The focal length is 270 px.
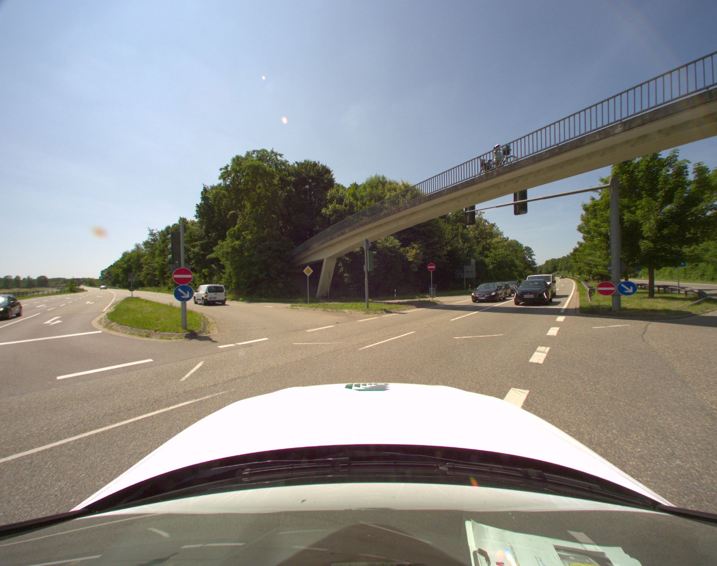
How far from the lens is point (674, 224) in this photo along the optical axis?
14489mm

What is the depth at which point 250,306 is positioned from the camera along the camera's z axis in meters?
21.5

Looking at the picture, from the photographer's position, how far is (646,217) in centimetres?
1426

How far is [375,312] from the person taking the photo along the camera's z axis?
1469 centimetres

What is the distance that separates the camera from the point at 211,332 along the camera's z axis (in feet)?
32.0

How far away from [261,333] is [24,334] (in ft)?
31.9

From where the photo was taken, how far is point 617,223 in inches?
631

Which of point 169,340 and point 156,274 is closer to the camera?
point 169,340

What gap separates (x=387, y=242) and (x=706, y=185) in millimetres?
23588

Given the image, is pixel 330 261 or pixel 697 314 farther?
pixel 330 261

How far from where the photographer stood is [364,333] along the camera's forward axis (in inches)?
340

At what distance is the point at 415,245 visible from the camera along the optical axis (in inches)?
1290

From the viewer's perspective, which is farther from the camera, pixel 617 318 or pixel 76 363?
pixel 617 318

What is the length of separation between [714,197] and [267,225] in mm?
35576

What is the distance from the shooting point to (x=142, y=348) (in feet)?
23.8

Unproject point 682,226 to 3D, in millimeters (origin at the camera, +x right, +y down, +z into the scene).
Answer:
(16994, -2896, 14319)

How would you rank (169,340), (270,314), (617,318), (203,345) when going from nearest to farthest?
(203,345) → (169,340) → (617,318) → (270,314)

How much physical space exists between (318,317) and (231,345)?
20.0ft

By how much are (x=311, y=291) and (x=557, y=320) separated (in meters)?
27.8

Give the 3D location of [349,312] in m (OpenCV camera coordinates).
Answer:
(-0.83, 1.76, 15.58)

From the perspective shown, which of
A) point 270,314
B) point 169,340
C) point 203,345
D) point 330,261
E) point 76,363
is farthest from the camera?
point 330,261

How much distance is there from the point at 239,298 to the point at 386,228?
19.7m

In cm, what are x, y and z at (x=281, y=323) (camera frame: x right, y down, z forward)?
(-358, 182, 1171)
